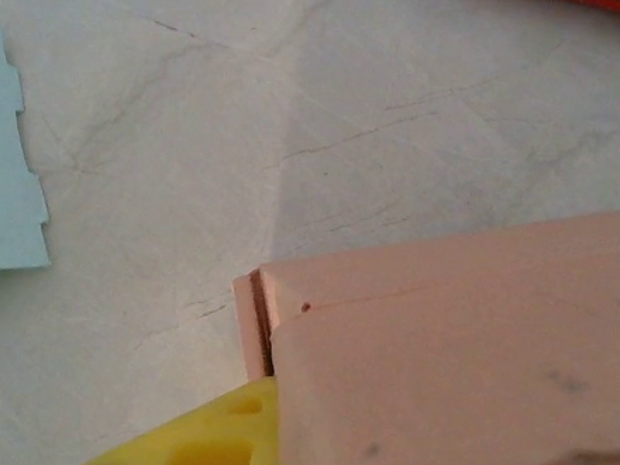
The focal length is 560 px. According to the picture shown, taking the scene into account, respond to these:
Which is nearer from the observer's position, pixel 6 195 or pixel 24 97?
pixel 6 195

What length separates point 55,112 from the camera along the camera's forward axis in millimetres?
198

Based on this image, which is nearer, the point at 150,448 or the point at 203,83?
the point at 150,448

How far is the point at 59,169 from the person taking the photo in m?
0.192

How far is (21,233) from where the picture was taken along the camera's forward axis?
0.574 ft

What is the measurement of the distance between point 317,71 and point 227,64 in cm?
3.6

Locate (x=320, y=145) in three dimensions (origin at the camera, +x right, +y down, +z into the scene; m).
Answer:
(0.004, -0.033, 0.208)

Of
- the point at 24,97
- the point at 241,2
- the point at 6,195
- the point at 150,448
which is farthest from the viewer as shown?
the point at 241,2

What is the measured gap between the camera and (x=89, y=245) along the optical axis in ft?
0.608

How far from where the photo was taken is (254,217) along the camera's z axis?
0.196 metres

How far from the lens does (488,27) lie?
23.5 centimetres

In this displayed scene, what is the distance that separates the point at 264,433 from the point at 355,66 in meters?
0.176

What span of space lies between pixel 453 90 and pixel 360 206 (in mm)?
65

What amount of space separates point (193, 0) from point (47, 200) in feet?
0.328

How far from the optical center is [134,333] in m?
0.179

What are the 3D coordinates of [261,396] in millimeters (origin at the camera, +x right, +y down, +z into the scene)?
(-7, 25, 84)

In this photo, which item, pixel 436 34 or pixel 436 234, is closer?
pixel 436 234

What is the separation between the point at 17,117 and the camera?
195 mm

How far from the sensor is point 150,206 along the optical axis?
0.192 metres

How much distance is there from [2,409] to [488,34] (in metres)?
0.230

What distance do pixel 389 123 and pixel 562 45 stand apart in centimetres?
9.0

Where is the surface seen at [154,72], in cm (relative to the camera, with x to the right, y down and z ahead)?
(-6.0, -6.2, 20.8)

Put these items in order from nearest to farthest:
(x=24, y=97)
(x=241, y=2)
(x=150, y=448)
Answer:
1. (x=150, y=448)
2. (x=24, y=97)
3. (x=241, y=2)
